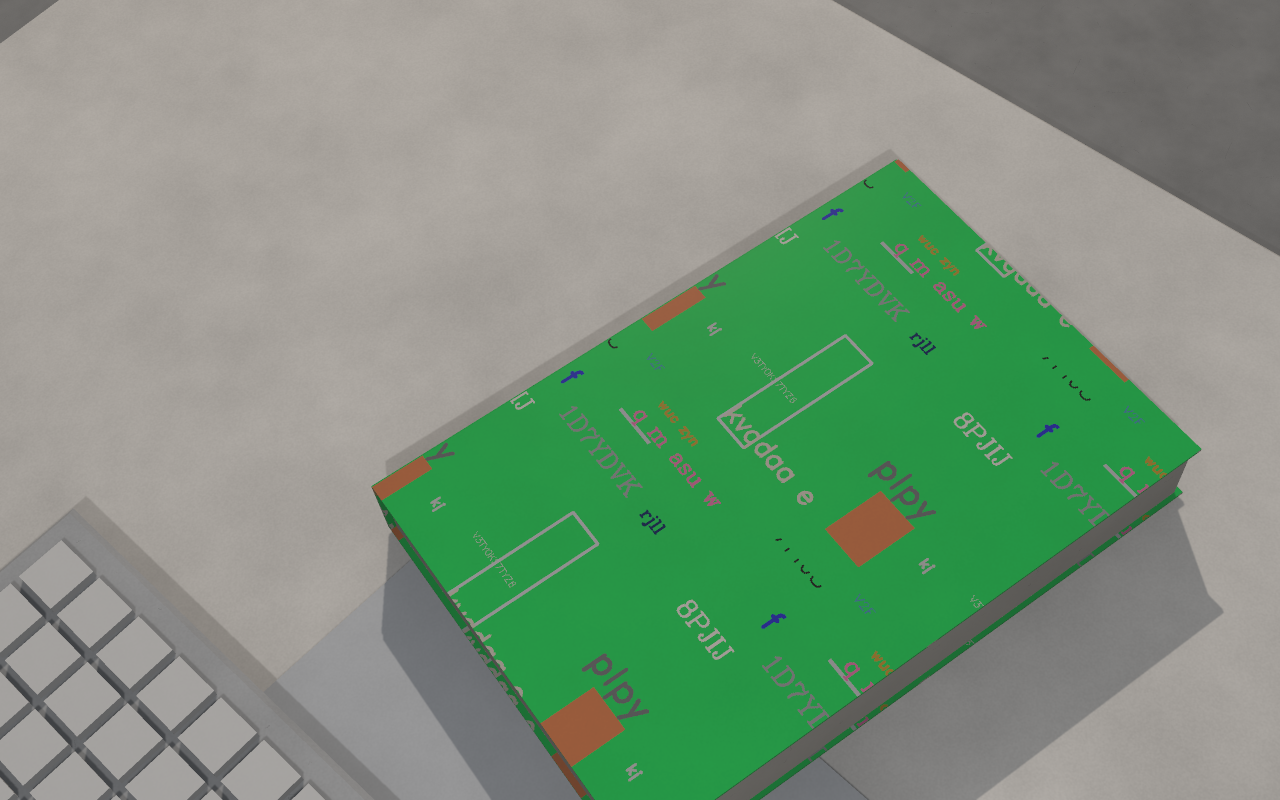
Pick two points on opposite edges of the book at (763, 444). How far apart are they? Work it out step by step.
Real span ≈ 13.9 cm
Edge pixels: (664, 304), (928, 677)
Span in pixels = √((928 - 664)² + (677 - 304)²) = 457 px
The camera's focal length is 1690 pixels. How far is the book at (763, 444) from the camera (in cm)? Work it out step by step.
Distance from the camera = focal length · real span / span in pixels = 1690 · 13.9 / 457 = 51.4 cm
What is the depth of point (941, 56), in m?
1.616
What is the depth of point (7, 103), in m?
0.630
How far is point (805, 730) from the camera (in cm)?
45.3
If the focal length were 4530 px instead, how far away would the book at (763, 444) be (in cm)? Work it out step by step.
Distance from the camera = focal length · real span / span in pixels = 4530 · 13.9 / 457 = 137.8 cm
